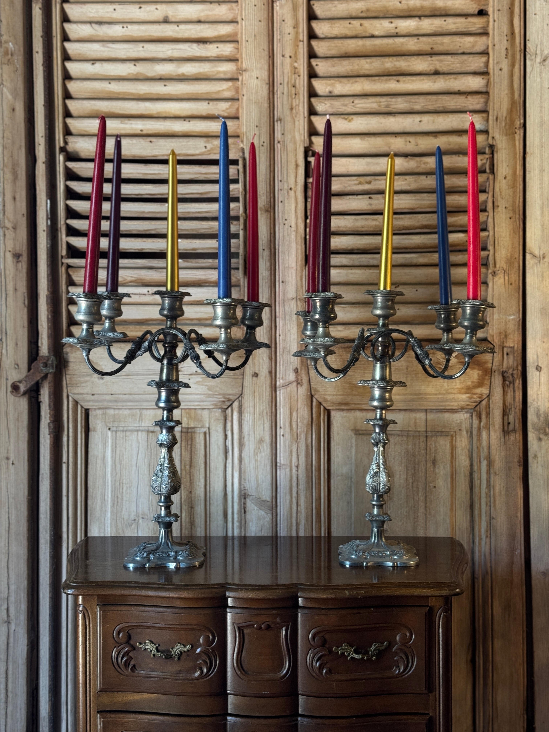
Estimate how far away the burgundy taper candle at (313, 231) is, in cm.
137.5
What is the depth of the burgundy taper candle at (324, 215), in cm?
123.8
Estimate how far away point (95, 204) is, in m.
1.212
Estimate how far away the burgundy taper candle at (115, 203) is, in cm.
131.1
